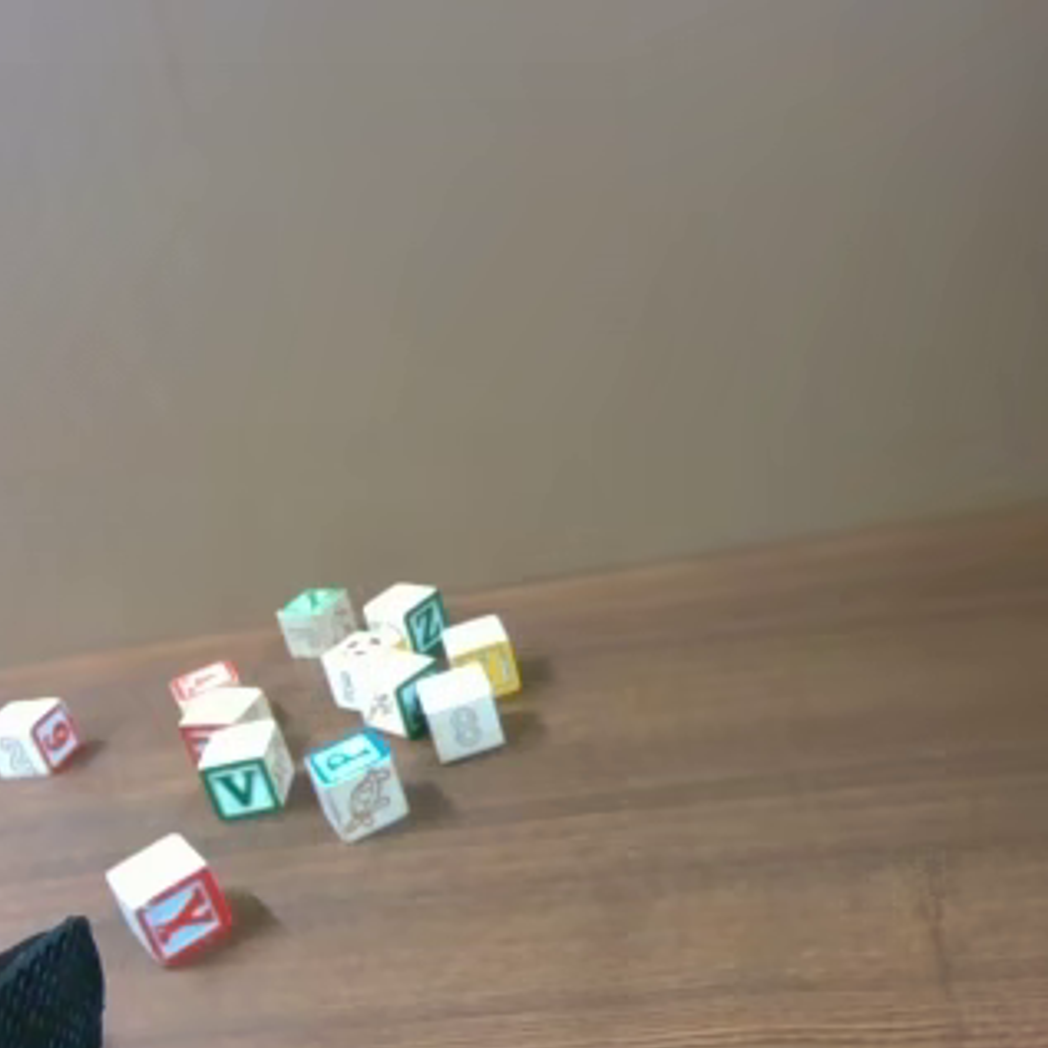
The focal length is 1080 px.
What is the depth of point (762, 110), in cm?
53.0
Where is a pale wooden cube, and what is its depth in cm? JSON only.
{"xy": [170, 894], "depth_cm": 38.3}
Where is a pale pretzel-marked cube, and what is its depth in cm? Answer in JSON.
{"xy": [454, 692], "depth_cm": 47.6}
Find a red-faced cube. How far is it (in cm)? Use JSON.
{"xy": [28, 732], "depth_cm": 53.1}
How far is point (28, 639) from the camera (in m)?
0.685
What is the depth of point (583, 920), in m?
0.371
